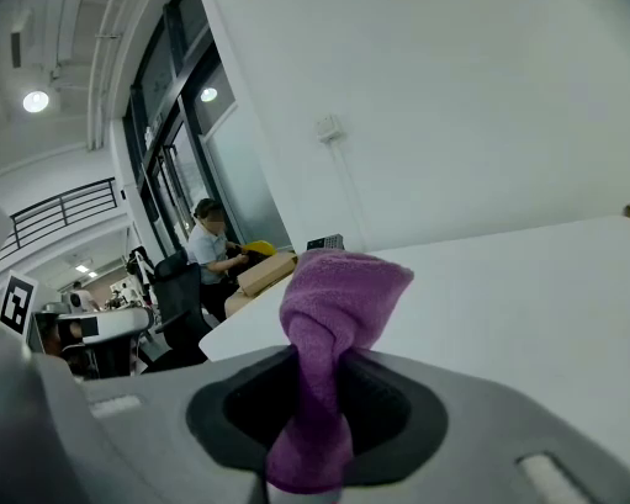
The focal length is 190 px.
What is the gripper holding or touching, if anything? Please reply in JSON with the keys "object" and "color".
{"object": "cloth", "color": "purple"}
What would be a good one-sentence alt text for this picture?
A gripper pinches a purple cloth beside a white table while a person sits near tall windows in the background.
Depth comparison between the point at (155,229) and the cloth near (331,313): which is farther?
point at (155,229)
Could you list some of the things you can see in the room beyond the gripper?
White table, seated person, office chair, cardboard box, windows, railing, ceiling lights
